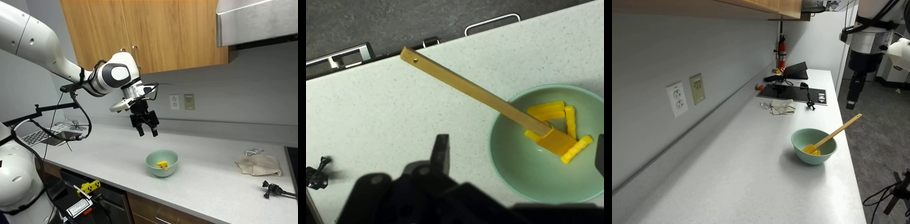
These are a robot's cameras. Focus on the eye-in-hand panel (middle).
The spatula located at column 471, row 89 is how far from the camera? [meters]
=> 0.288 m
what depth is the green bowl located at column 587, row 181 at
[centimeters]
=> 36.1 cm
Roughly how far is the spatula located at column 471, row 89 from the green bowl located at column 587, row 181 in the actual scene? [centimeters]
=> 21.2 cm
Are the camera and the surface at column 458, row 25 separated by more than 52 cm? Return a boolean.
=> True
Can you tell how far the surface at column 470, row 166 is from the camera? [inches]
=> 18.9 in
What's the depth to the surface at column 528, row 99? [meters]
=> 0.349 m
